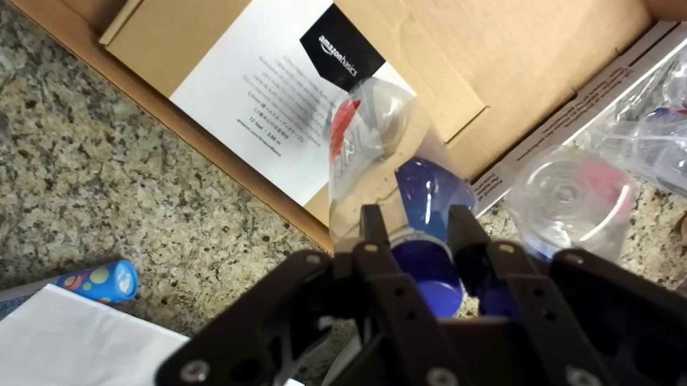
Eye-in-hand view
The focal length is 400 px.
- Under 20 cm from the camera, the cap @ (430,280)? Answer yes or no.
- Yes
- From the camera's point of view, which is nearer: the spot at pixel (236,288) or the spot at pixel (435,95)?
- The spot at pixel (435,95)
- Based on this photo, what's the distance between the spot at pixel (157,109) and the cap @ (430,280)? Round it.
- ~23 cm
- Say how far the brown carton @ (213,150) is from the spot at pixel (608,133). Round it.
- ~32 cm
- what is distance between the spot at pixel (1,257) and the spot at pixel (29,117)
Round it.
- ~14 cm
